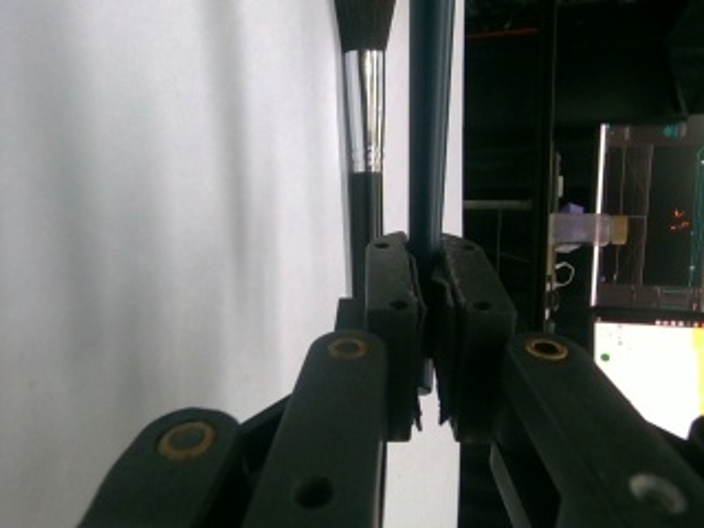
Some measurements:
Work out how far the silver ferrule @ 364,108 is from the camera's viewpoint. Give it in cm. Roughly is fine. The z-distance from the camera to the silver ferrule @ 364,108 is 18 centimetres.
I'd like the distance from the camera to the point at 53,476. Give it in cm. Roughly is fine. From the viewpoint of this photo, the point at 53,476 is 9 centimetres away.
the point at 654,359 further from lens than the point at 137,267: yes
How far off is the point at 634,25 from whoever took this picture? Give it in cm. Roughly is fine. As far as I can tell, the point at 634,25 is 164 centimetres from the camera.
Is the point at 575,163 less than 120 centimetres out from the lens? no
